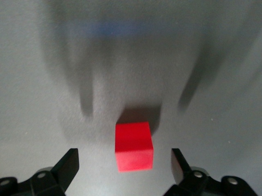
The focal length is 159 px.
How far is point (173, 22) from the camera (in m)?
0.111
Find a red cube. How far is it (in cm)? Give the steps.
Position in the image: (133, 145)
Endpoints: (131, 122), (136, 170)
Apparent size = √((136 − 131)² + (170 − 122)²) = 48 px
True size ≈ 4.8 cm
Distance = focal length × true size / apparent size = 159 × 4.8 / 48 = 15.9 cm
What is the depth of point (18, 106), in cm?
14.7
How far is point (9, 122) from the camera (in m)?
0.159
